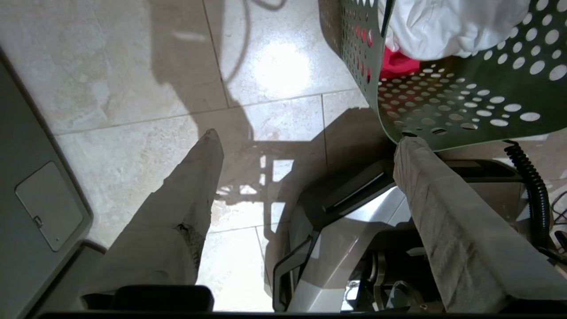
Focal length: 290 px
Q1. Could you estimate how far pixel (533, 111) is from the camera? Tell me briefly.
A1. Roughly 14.1 inches from the viewpoint.

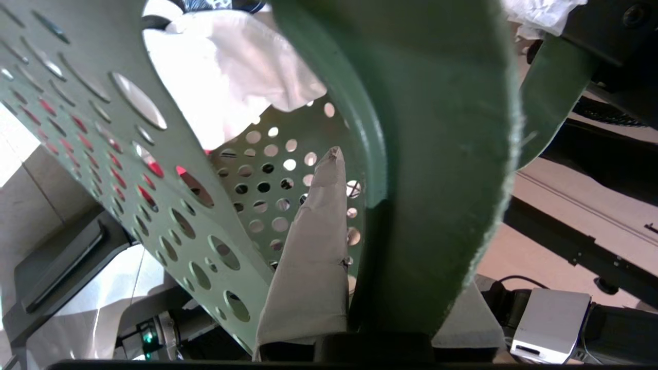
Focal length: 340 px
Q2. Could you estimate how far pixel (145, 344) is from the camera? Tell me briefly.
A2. Roughly 18.0 inches from the viewpoint.

